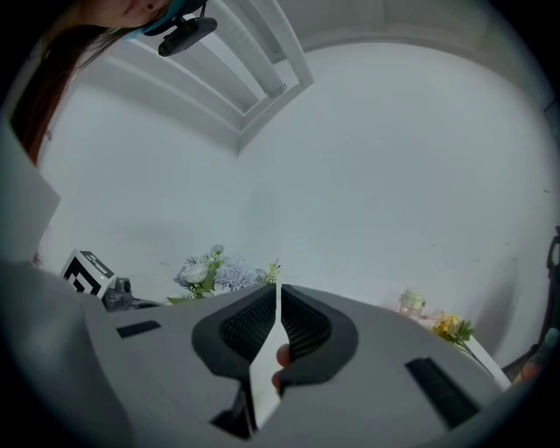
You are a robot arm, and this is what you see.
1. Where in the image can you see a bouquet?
[213, 273]
